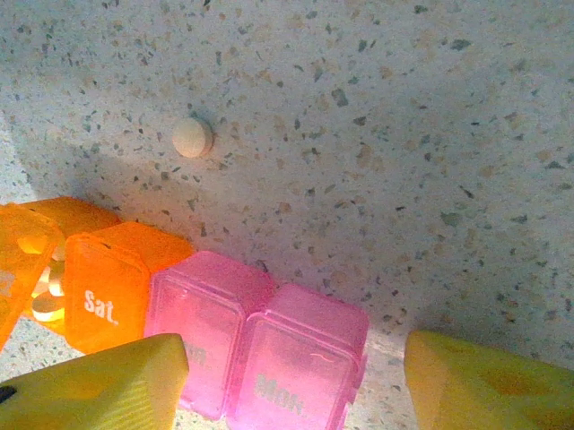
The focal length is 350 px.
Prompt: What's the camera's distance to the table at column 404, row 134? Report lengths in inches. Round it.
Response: About 3 in from the camera.

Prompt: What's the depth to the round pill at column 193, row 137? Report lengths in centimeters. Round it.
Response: I'd say 10 cm.

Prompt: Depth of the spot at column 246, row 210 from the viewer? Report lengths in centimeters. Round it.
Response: Close to 10 cm.

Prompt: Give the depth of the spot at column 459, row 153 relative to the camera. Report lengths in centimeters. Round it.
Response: Looks like 8 cm.

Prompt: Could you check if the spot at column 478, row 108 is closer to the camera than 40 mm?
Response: nope

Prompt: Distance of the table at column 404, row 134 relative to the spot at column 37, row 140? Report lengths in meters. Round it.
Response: The distance is about 0.13 m.

